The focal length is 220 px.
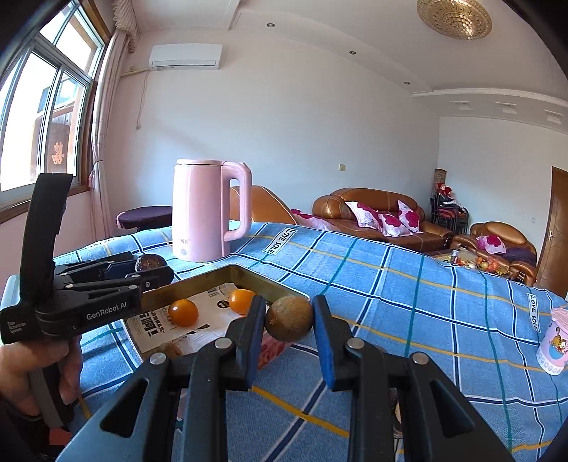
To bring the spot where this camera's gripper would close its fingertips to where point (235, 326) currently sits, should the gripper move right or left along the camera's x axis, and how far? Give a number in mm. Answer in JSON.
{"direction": "left", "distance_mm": 23}

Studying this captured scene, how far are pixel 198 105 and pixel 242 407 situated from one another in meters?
2.489

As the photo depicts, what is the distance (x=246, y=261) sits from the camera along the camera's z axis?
0.448 m

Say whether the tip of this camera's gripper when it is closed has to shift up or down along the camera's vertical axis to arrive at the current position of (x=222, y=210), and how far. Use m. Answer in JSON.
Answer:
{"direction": "up", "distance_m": 0.109}

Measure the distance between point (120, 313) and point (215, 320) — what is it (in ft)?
0.543

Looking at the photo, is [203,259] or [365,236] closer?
[203,259]

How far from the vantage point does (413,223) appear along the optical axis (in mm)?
2652

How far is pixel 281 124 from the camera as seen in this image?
2.236 m

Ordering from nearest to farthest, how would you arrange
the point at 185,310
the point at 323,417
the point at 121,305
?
the point at 121,305 → the point at 323,417 → the point at 185,310

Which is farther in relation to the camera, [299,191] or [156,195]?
[299,191]

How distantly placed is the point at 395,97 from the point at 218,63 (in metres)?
2.773

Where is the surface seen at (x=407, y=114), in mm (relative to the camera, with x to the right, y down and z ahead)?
(2088, -2238, 2846)

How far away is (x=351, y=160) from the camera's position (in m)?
2.713

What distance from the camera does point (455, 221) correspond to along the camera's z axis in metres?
2.831

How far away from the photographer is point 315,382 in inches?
7.30

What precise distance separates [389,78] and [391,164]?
1.510 m

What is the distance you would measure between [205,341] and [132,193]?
2.303 meters

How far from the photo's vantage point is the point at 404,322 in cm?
27.4

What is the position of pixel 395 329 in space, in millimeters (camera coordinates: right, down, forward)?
(153, 119, 264)

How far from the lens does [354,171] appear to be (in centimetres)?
277.9

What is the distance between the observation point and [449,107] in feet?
8.457

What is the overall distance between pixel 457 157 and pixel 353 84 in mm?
2507

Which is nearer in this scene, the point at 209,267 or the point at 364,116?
the point at 209,267

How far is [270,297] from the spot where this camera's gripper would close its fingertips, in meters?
0.183

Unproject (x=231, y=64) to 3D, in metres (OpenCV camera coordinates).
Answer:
(-0.623, -2.028, 1.765)

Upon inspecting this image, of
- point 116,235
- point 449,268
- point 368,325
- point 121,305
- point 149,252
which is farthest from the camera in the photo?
point 116,235

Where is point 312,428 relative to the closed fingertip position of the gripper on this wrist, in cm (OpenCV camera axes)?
(2.0, 11.6, 0.4)
